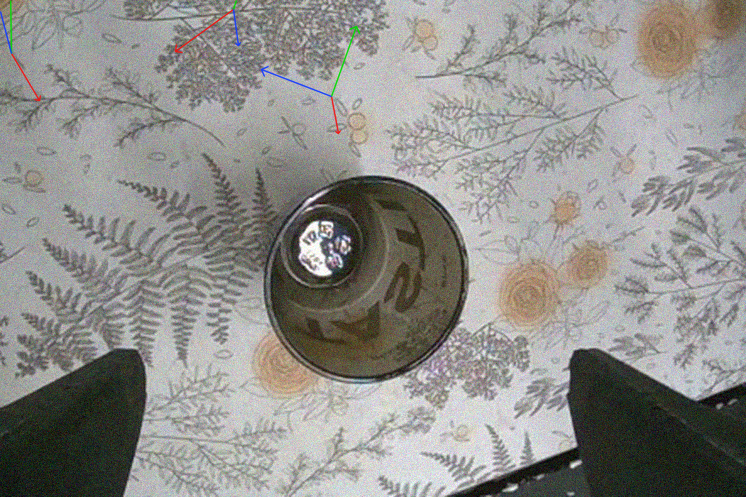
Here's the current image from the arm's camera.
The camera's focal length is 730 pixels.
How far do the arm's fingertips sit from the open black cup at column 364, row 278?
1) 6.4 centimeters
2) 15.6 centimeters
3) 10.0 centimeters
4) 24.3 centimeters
4
